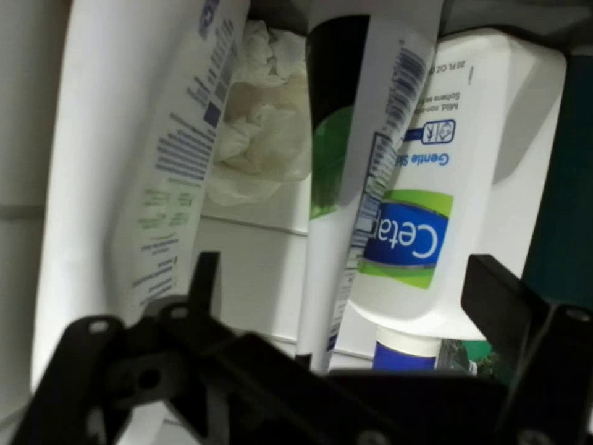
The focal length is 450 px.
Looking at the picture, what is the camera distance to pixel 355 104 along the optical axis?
144 mm

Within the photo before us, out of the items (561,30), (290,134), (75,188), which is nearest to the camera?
(75,188)

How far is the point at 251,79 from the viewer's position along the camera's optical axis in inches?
9.36

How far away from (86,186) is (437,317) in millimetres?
152

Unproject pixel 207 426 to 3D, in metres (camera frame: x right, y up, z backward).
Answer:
(-0.020, -0.046, -0.101)

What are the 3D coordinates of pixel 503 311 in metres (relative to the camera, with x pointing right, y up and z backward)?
(0.062, -0.027, -0.142)

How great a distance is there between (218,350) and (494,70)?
16.5cm

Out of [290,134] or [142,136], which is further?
[290,134]

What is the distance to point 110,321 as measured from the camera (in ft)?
0.35

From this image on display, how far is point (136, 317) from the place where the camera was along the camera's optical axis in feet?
0.49

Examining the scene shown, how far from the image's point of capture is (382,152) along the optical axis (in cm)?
14.8

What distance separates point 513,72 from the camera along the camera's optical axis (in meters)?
0.19

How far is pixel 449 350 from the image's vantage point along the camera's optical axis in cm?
25.8

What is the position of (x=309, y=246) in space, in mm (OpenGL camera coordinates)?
(4, -8, -146)

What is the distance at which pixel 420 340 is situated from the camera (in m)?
0.23

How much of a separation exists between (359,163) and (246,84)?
12.0 centimetres

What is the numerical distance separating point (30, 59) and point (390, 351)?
0.654 feet

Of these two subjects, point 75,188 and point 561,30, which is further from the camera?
point 561,30

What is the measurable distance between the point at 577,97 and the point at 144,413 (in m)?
0.22

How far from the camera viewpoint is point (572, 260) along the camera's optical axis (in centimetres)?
21.3

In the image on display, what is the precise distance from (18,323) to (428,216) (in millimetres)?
166

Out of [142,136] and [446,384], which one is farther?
[142,136]

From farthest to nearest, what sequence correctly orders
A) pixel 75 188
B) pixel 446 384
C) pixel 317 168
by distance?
pixel 317 168 > pixel 75 188 > pixel 446 384
